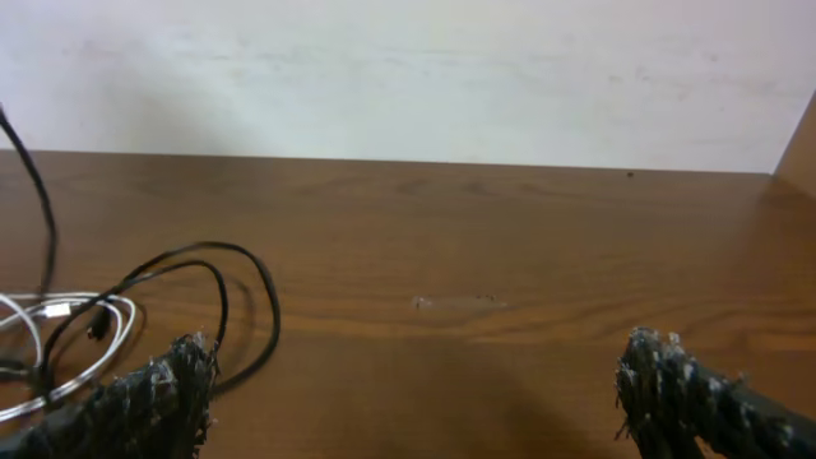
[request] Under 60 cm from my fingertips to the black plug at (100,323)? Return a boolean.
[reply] true
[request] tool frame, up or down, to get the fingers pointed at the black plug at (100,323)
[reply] down
